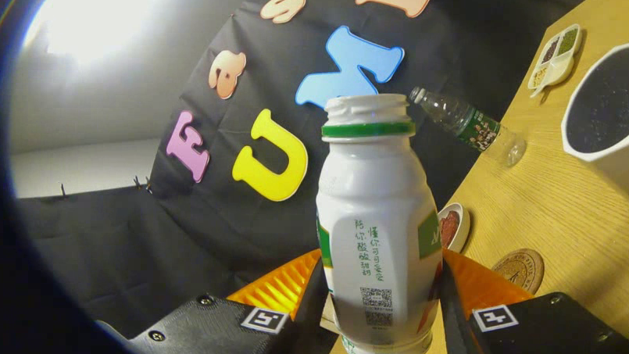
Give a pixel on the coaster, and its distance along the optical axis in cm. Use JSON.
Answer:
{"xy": [521, 267], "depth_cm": 14.7}

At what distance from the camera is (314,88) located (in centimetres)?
82.5

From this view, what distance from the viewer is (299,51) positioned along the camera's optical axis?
0.841 meters

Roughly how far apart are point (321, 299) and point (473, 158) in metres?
0.702

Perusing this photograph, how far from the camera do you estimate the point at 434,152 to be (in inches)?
26.97

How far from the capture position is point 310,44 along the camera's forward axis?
2.689 feet

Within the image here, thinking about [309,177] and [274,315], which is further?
[309,177]

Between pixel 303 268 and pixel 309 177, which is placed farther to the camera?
pixel 309 177

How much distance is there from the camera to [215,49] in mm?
1046

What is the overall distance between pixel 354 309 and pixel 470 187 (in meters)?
0.453

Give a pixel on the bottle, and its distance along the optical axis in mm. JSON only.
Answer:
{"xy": [378, 225], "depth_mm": 89}

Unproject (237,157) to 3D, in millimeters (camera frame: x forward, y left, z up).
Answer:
(982, 306, 79)

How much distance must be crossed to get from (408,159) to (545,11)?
90.4 centimetres

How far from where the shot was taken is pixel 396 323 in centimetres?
9.9

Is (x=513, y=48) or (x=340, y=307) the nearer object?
(x=340, y=307)

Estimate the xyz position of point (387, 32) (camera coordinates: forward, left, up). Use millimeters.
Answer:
(697, -212, 548)

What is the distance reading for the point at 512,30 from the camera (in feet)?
1.589

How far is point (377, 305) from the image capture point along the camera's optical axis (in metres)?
0.100

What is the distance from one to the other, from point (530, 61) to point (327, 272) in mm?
857
